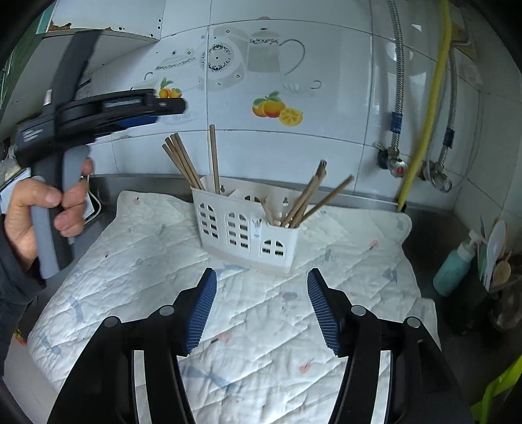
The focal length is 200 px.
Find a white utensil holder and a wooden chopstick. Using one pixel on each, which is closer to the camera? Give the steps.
White utensil holder: at (236, 231), depth ≈ 33.3 cm
Wooden chopstick: at (348, 180), depth ≈ 21.9 cm
Comparison: 21.9 < 33.3
Closer to the camera: wooden chopstick
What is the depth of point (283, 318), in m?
0.28
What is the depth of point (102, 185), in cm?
51.3
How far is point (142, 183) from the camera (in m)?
0.47
